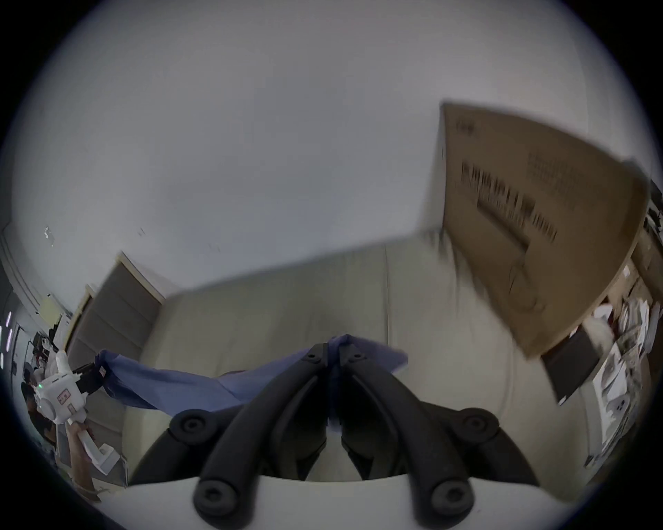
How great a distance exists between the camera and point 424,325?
0.45m

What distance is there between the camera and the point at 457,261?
570mm

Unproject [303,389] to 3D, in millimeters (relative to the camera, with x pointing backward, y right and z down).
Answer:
(-69, -11, 51)

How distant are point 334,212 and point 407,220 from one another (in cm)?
28.2

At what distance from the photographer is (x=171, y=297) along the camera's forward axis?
0.82 m

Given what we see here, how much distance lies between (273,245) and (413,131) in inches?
24.89

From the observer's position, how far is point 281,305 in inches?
24.28

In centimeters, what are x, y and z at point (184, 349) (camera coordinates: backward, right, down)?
(-55.9, -55.5, 31.8)

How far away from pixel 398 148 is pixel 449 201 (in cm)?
27.4

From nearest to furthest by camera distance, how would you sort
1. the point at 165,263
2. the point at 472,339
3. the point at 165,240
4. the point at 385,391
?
the point at 385,391 < the point at 472,339 < the point at 165,240 < the point at 165,263

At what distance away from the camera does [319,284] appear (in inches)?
25.46

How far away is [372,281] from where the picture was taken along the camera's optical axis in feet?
1.99

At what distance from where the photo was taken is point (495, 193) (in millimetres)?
358

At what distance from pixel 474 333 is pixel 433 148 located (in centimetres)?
57.3

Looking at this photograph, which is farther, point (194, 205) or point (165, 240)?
point (165, 240)

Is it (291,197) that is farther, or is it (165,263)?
(165,263)

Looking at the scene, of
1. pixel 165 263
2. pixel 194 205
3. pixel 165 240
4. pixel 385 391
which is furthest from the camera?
pixel 165 263

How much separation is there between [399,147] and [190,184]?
697 mm

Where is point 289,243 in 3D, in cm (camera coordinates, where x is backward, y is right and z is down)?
(-72.2, -15.9, -8.4)

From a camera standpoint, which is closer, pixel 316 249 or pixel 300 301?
pixel 300 301

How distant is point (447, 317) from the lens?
44.7cm

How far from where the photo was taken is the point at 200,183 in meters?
0.52

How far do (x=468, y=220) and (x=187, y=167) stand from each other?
92.7 cm
